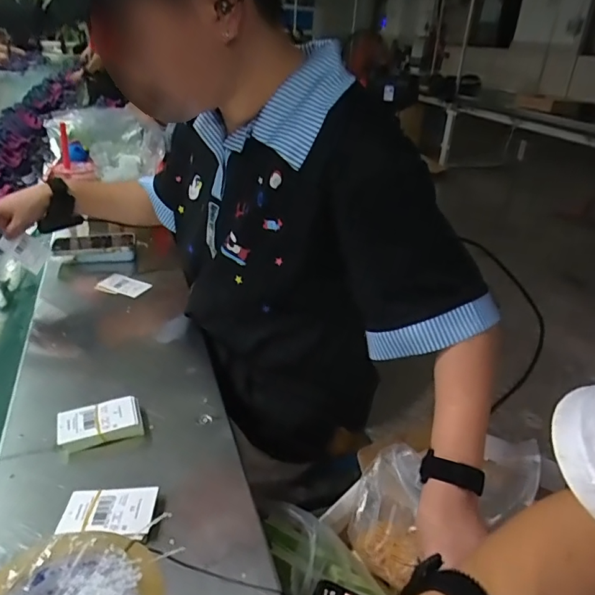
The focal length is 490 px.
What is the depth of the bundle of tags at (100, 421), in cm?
54.0
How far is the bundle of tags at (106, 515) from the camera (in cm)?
45.0
